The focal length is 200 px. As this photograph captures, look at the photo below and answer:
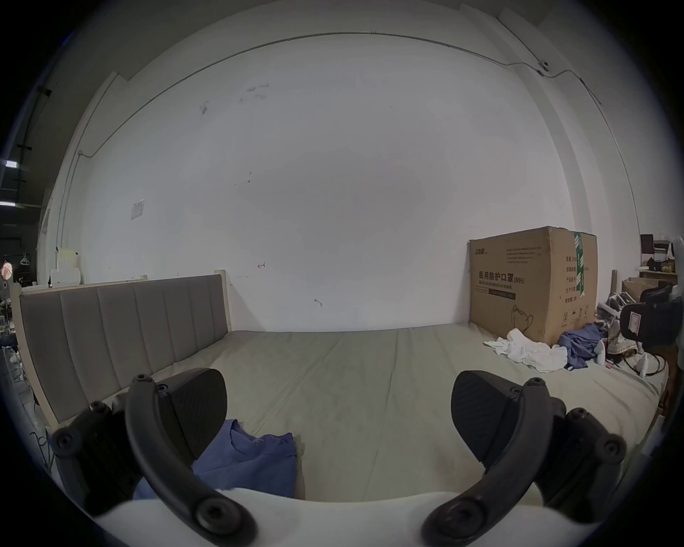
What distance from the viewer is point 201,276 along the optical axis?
92.1cm

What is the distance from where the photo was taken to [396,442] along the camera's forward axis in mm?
312

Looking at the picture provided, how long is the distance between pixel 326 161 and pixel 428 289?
97.0 centimetres

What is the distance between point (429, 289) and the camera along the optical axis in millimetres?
1110

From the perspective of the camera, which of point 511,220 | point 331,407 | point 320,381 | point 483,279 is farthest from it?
point 511,220

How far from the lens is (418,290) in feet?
3.650

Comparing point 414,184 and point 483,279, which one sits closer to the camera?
point 483,279

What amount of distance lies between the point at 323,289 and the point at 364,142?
0.935 m

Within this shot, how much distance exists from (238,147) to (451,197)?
1.445m

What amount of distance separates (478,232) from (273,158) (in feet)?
4.516

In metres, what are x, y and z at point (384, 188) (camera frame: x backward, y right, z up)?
(-1.092, 0.245, 0.493)

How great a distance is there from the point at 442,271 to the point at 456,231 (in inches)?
10.42

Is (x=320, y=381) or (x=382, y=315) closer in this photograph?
(x=320, y=381)

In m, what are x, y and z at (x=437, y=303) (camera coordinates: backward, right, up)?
(-1.111, 0.565, -0.178)

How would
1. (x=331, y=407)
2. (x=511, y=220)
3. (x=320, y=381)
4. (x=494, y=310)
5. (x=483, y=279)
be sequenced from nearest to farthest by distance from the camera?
(x=331, y=407) < (x=320, y=381) < (x=494, y=310) < (x=483, y=279) < (x=511, y=220)

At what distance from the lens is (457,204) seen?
107.4 cm

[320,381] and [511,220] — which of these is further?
[511,220]

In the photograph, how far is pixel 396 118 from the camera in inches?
41.97

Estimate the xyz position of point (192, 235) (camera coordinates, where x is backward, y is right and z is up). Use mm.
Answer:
(-1152, -1042, 269)

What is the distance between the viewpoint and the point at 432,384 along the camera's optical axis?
507mm

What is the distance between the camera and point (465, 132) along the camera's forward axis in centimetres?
104.0

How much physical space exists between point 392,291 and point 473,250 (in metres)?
0.562

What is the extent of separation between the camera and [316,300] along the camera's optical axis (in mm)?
1137
